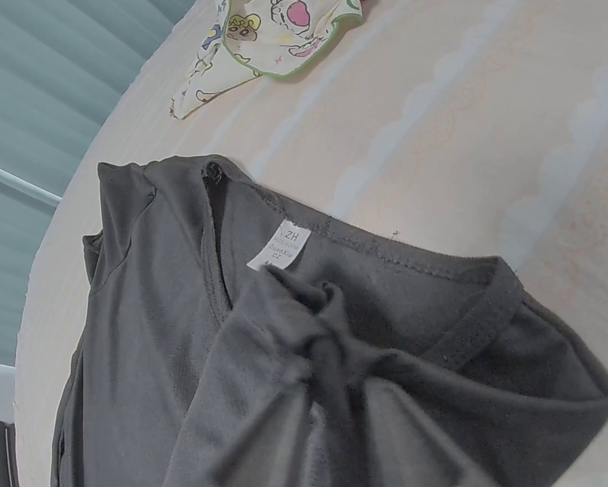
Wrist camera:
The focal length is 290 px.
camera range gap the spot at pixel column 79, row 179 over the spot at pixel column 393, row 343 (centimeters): 70.6
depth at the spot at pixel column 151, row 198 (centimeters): 27.3
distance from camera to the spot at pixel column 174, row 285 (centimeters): 19.4
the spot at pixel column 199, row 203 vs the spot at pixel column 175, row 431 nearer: spot at pixel column 175, row 431
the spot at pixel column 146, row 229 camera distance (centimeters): 25.1
